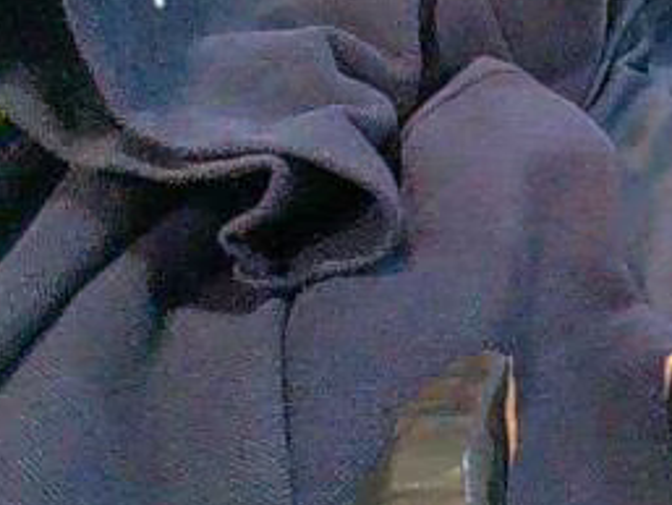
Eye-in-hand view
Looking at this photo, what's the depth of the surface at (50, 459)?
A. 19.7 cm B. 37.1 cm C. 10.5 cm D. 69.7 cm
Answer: A
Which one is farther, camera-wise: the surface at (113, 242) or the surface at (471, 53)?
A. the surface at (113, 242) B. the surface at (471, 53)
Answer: B
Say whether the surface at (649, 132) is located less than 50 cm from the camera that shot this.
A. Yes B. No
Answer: A
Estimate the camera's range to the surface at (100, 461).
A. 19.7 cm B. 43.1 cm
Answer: A
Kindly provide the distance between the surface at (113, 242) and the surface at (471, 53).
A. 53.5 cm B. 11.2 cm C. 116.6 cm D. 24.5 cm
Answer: B
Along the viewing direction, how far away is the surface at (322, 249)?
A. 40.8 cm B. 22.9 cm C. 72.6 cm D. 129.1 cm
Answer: B
